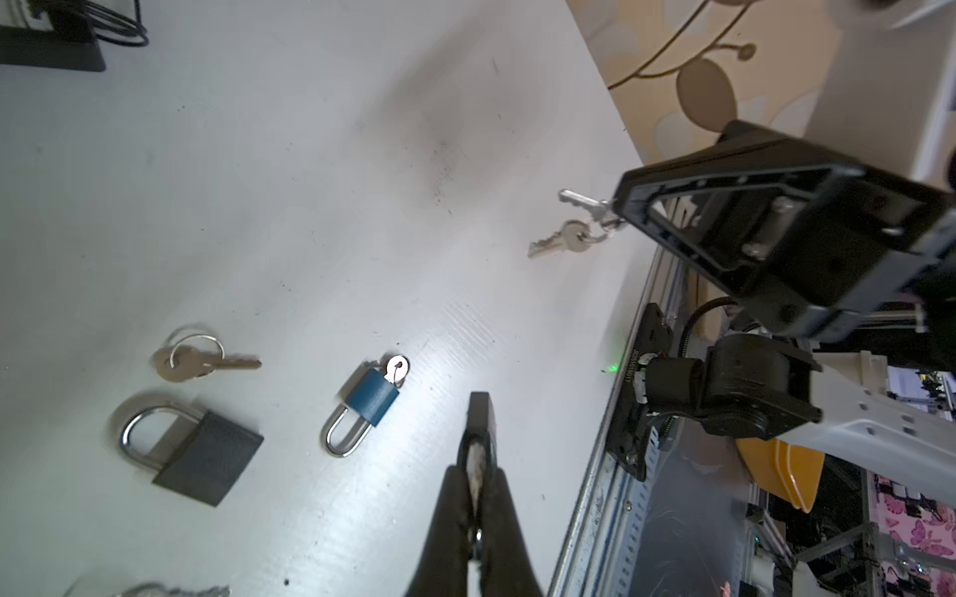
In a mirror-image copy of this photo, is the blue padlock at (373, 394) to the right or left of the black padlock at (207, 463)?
left
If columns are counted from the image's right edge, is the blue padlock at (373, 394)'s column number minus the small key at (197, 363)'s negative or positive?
negative
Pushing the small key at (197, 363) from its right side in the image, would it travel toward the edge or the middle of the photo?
the edge
